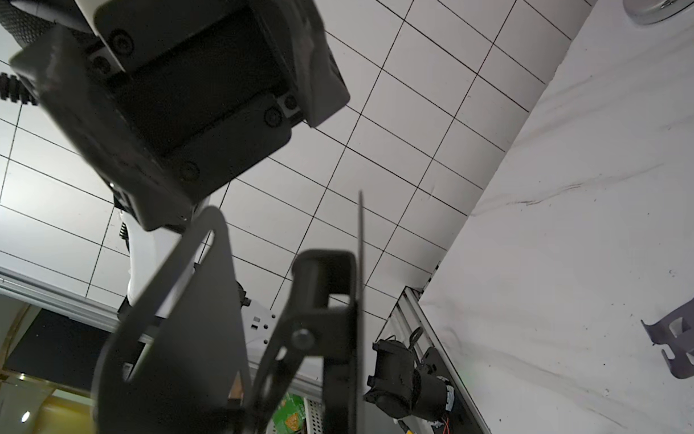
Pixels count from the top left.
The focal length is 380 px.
Operator: What's the depth to the spot at (461,203)? (Unit: m)
Robot: Somewhere near 0.808 metres.
Operator: Which sits in front relative to the camera, the spot at (375,285) or the spot at (474,226)?
Robot: The spot at (474,226) is closest.
Operator: Tell which is farther away: the spot at (583,274) or the spot at (443,412).
Robot: The farther one is the spot at (443,412).
Operator: How much distance lies between the spot at (583,274) and the spot at (681,110), point to point? (Unit: m)
Robot: About 0.196 metres.
Operator: Out of the spot at (186,9) and the spot at (681,110), which one is the farther away?
Robot: The spot at (681,110) is the more distant one.
